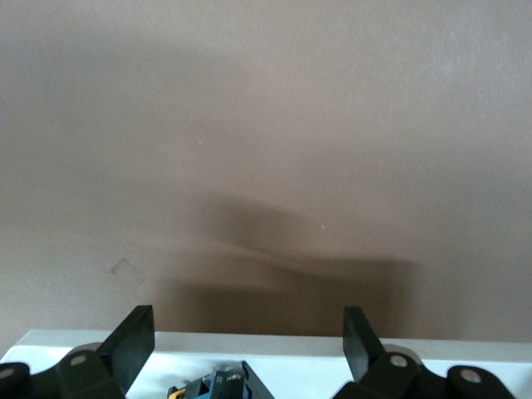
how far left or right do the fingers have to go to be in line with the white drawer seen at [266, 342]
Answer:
Right 0.9 cm.
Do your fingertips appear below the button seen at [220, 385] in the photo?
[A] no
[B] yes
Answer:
A
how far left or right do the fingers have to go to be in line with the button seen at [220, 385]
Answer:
Left 1.5 cm.
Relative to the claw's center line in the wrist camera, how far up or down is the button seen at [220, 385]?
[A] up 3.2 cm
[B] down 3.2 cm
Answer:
B
